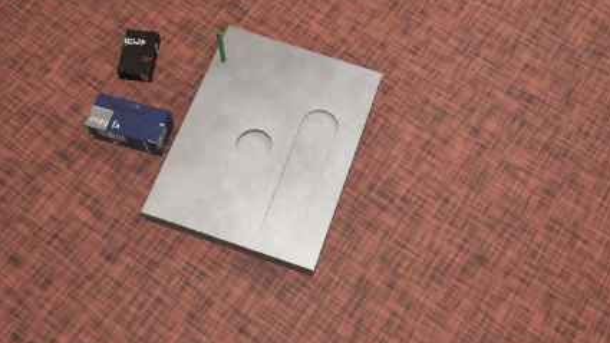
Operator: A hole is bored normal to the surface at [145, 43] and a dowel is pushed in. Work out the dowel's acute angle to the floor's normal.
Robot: 0°
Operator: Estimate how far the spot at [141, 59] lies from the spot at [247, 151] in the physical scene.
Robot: 6 inches
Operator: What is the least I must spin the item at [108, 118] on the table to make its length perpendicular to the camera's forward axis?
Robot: 15°
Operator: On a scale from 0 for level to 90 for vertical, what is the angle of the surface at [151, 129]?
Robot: 1°
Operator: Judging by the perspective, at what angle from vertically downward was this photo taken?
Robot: 23°
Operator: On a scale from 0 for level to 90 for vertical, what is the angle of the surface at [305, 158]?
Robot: 0°
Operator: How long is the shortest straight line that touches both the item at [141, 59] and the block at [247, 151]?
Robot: 2 inches
